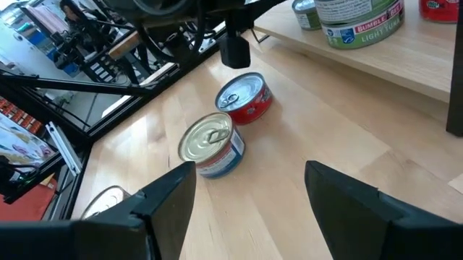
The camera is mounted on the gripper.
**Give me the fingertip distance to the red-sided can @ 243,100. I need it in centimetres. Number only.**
23.8

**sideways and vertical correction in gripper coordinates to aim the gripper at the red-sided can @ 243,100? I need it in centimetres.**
right: 0.9; down: 2.4

